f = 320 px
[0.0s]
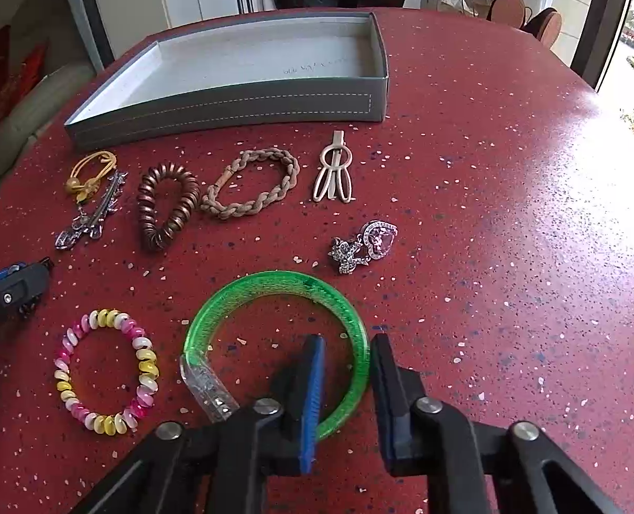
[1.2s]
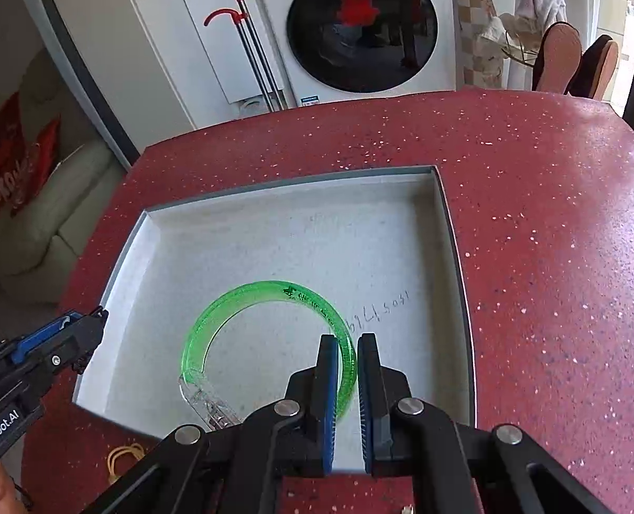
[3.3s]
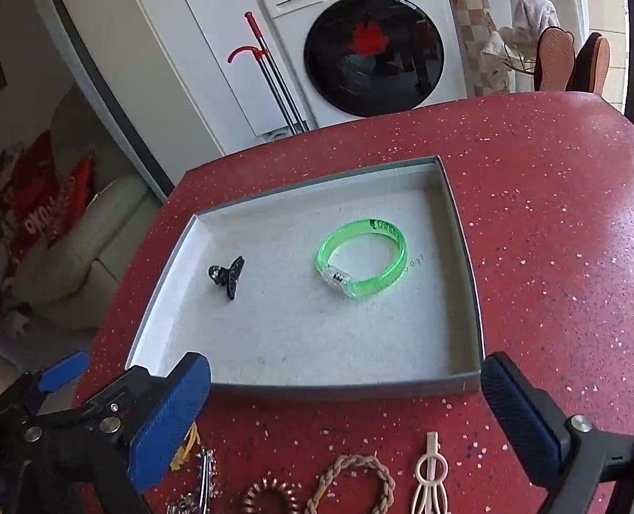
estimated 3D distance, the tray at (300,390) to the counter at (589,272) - 23 cm
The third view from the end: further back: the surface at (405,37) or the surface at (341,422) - the surface at (405,37)
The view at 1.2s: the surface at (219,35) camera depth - 91 cm
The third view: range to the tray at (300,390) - 19 cm
